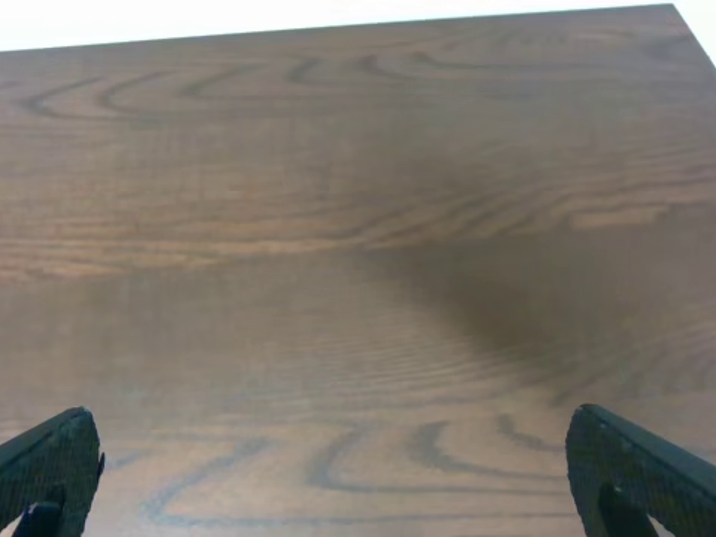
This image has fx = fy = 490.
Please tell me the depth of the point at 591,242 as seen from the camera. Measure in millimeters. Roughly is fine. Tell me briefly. Around 527 millimetres.
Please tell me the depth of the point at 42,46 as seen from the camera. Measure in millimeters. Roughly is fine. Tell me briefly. Around 610 millimetres.
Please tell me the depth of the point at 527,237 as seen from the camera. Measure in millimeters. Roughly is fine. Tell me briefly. Around 525 millimetres.
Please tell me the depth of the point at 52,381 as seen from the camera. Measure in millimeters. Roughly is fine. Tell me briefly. Around 425 millimetres.
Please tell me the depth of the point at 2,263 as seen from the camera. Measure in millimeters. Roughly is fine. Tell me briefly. Around 472 millimetres.
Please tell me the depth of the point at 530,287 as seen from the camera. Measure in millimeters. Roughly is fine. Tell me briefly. Around 500 millimetres.
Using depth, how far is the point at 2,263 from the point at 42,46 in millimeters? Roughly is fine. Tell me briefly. Straight line: 325 millimetres.
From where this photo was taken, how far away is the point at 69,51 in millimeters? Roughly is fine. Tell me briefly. Somewhere near 609 millimetres.
